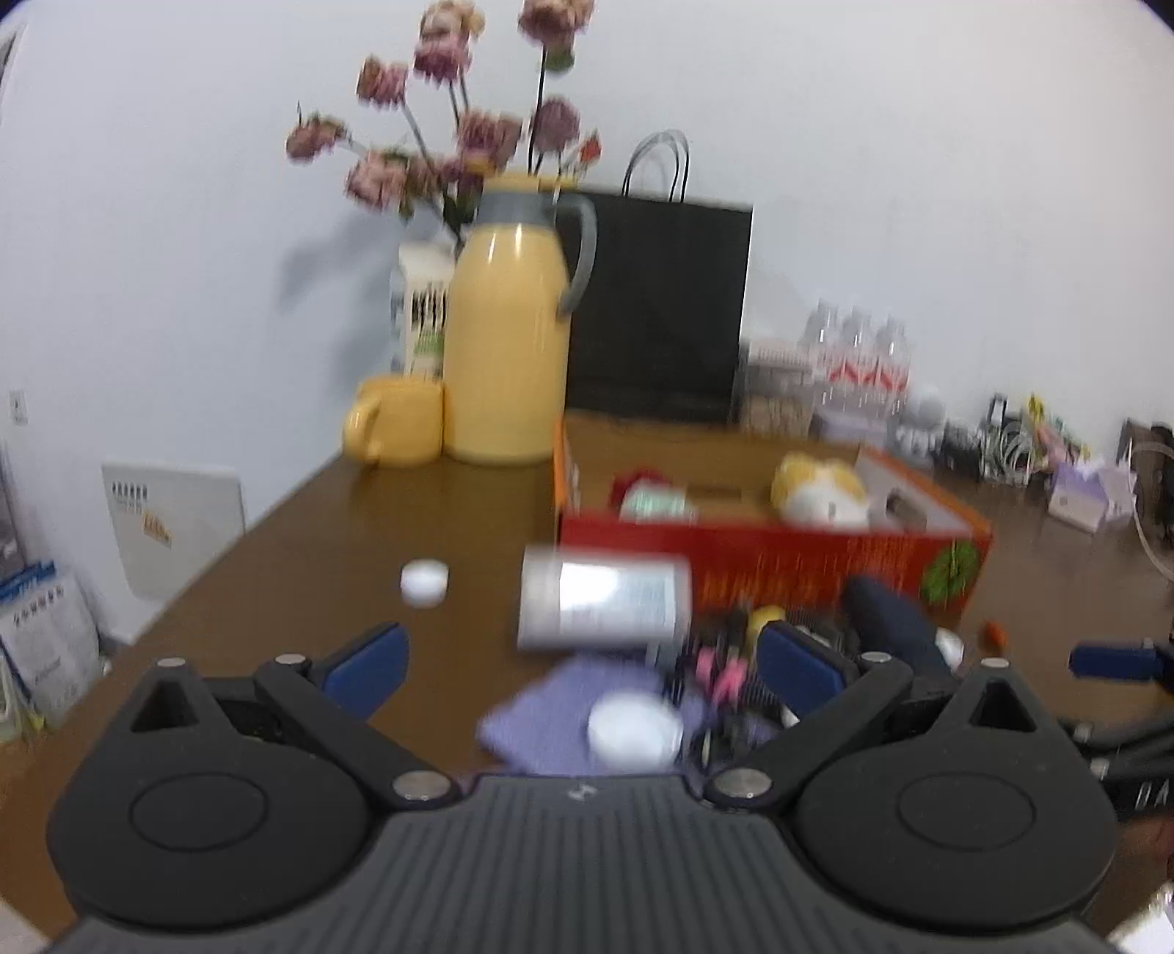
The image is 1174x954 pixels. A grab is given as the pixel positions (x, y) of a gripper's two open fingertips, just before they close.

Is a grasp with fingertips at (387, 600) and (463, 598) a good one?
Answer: No

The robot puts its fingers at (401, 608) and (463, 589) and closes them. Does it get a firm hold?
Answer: No

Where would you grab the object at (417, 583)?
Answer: [[387, 590], [461, 587]]

